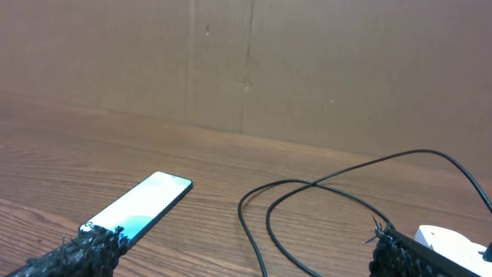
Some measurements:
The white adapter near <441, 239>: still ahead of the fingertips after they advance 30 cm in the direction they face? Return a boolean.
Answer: false
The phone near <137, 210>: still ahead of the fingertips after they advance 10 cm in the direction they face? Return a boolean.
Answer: true
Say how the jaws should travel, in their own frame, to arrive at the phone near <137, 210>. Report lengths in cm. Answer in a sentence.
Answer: You'd move 15.6 cm left, 16.6 cm down and 22.4 cm forward.
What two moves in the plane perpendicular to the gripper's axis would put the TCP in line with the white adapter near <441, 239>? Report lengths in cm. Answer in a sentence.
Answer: Shift 24.5 cm right and 18.1 cm down.
